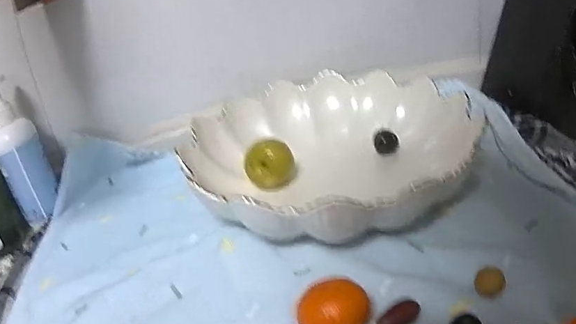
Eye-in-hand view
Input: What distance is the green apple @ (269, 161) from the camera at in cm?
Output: Approximately 39.1 centimeters
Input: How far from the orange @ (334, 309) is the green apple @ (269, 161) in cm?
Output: Approximately 18.5 centimeters
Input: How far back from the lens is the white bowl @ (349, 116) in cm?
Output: Approximately 49.2 centimeters
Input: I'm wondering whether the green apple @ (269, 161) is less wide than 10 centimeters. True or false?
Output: True
